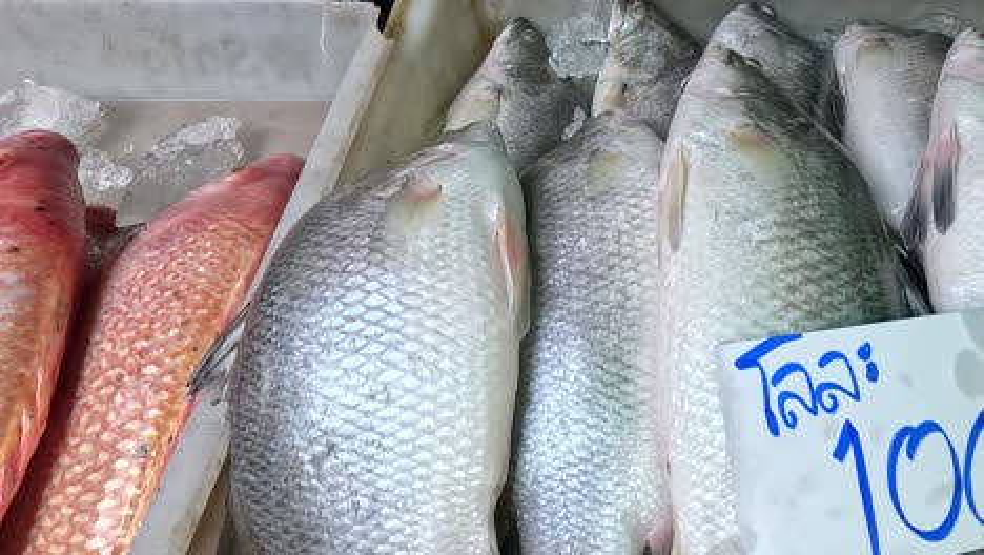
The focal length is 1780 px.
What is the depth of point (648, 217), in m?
0.705
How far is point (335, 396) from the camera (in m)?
0.645
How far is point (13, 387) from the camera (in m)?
0.729
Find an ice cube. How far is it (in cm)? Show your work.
Location: (179, 167)
Edges: (118, 215), (238, 122)
Size in pixels = √((238 − 118)² + (215 − 122)²) = 152 px
True size ≈ 8.0 cm
Depth = focal length × true size / size in pixels = 1780 × 8.0 / 152 = 93.7 cm
